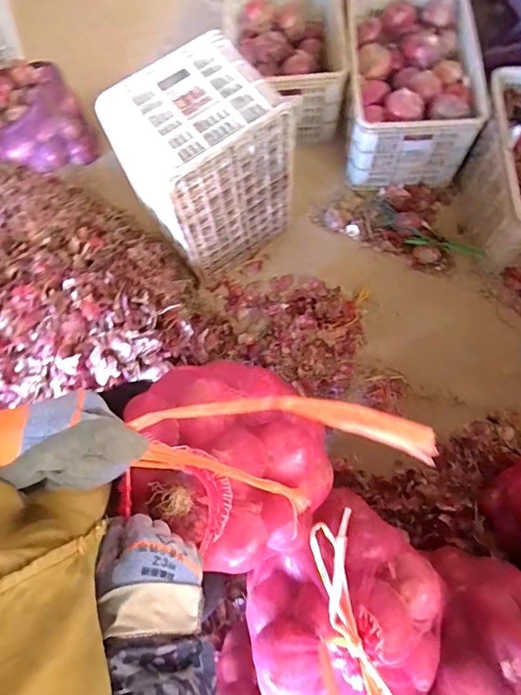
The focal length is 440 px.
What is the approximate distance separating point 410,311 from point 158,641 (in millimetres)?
1299

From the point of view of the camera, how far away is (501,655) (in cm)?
58.3

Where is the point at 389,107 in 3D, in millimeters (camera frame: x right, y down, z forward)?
(374, -692, 1269)

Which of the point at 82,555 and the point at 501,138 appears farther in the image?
the point at 501,138

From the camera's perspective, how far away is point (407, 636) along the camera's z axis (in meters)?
0.547

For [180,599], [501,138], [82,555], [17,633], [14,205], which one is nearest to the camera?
[17,633]

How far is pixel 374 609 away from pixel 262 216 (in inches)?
40.04

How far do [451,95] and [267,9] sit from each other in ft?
2.421

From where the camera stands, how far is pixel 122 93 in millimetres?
1003

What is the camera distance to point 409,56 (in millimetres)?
1312

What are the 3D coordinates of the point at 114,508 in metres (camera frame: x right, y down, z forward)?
(-0.146, 0.162, 0.447)

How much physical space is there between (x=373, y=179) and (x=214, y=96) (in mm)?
660

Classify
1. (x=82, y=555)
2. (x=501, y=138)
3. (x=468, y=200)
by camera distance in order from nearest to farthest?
(x=82, y=555), (x=501, y=138), (x=468, y=200)

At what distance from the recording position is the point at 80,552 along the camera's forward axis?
300mm

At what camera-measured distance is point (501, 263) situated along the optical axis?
1303mm

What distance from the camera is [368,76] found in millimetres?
1346

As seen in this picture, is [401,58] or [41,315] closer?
[41,315]

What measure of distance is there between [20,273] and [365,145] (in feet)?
3.602

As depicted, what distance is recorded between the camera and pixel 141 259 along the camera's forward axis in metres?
1.272

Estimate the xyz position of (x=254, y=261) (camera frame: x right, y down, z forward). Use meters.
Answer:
(-0.019, -0.281, 1.434)

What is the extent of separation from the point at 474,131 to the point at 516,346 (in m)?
0.635

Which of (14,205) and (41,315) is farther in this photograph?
(14,205)

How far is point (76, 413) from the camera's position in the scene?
0.299 m
